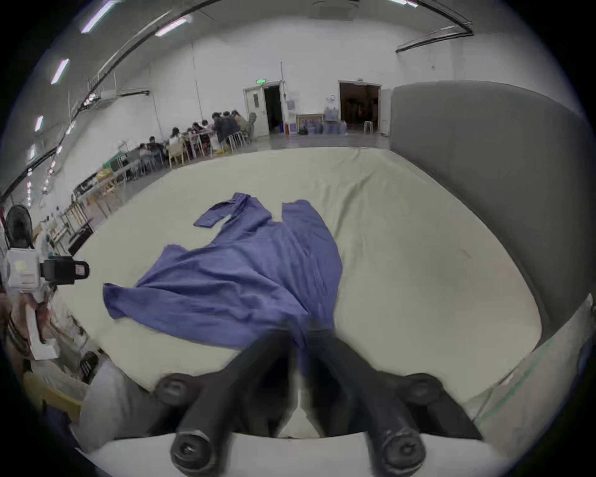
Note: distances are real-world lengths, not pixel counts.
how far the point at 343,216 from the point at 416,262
Approx. 22.6 centimetres.
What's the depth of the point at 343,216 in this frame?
Approx. 47.2 centimetres.
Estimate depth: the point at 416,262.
Approx. 32.4 centimetres.
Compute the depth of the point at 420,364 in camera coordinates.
Approx. 17.6 centimetres.
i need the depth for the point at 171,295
Approx. 28.8 centimetres.
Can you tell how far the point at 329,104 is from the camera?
Approx. 530.4 centimetres.
